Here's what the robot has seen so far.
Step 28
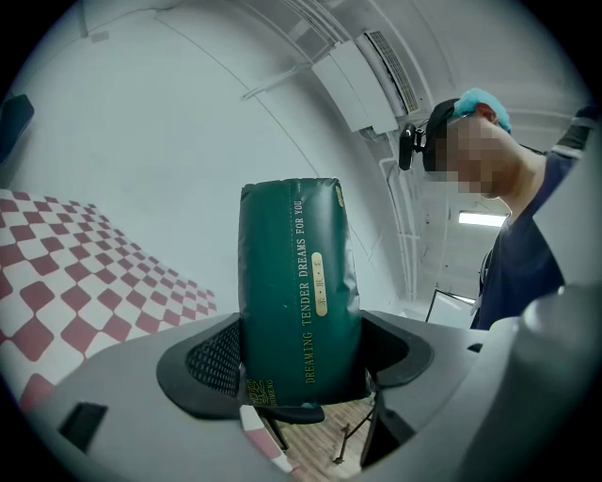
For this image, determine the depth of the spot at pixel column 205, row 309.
0.61 metres

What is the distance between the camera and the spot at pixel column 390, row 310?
3.89 metres

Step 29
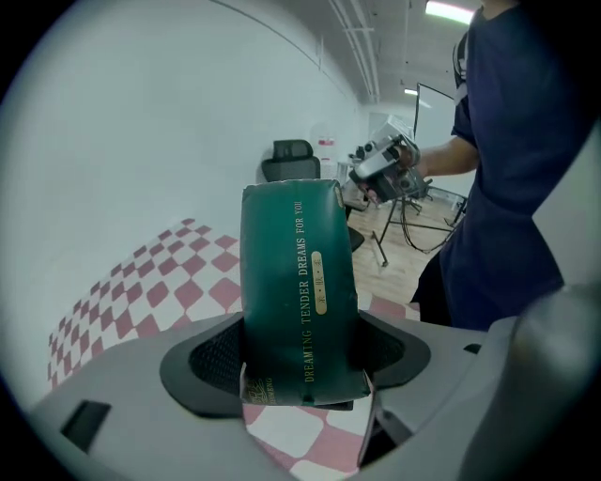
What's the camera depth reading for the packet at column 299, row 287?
0.09 metres

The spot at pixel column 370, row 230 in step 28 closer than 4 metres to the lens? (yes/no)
yes

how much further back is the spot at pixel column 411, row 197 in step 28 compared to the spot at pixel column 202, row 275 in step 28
0.85 metres

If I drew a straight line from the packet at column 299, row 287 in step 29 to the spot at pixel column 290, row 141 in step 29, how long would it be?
1.23 metres

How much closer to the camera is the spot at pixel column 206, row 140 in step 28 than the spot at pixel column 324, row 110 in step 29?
0.78 metres

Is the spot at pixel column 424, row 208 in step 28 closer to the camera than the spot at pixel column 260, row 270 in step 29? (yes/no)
no

